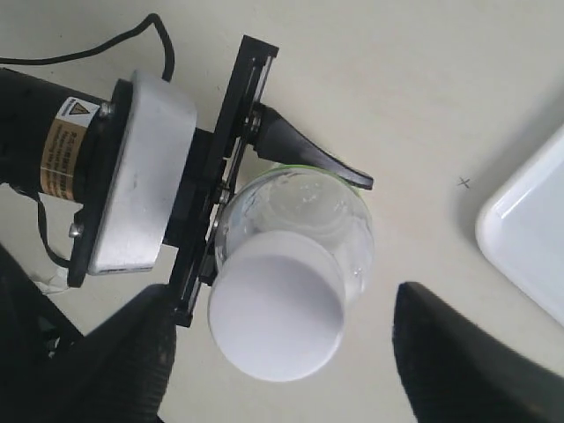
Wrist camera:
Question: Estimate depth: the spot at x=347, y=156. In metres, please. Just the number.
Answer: 0.35

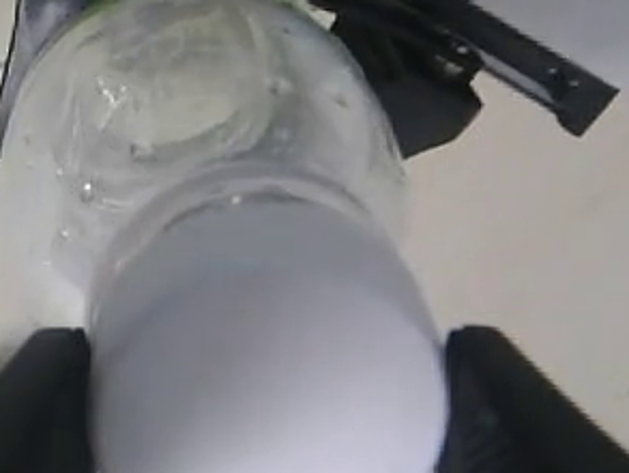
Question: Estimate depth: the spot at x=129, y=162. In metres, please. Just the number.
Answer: 0.16

